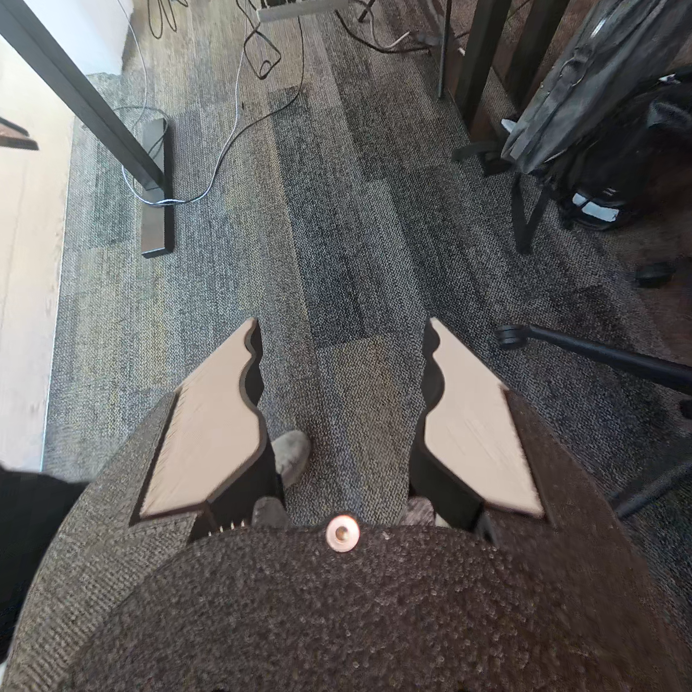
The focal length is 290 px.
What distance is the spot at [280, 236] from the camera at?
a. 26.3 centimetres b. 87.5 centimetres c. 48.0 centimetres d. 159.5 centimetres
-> b. 87.5 centimetres
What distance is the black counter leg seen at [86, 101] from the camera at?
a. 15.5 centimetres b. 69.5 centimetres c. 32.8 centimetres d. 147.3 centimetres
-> b. 69.5 centimetres
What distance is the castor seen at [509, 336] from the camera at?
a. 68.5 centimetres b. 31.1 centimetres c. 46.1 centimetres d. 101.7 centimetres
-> a. 68.5 centimetres
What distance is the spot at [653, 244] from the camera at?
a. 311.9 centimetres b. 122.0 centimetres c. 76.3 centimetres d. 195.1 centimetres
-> c. 76.3 centimetres
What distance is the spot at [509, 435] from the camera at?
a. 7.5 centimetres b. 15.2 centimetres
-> a. 7.5 centimetres
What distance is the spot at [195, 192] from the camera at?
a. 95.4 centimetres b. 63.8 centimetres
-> a. 95.4 centimetres
